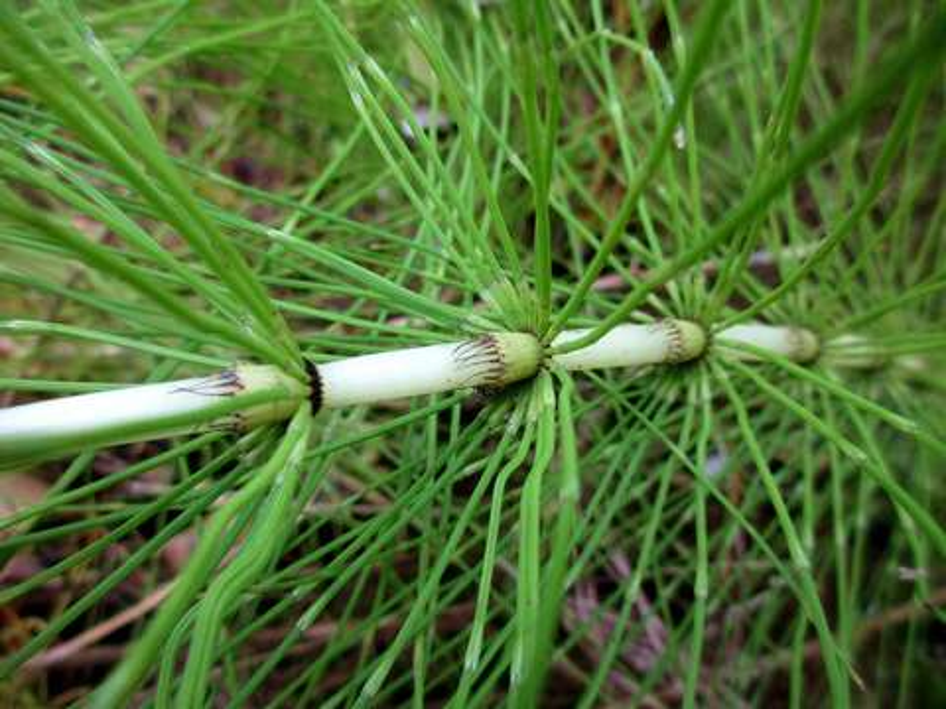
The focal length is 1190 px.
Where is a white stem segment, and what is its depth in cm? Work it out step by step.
Location: (428, 369)
Edge pixels: (314, 385), (540, 353)
Apparent span = sqrt((540 - 314)**2 + (385 - 353)**2) = 228 px
True span ~ 4.0 cm
Depth = focal length * true span / apparent span = 1190 * 4.0 / 228 = 20.9 cm
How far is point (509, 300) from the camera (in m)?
0.22
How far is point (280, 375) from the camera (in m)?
0.19
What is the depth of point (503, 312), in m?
0.22
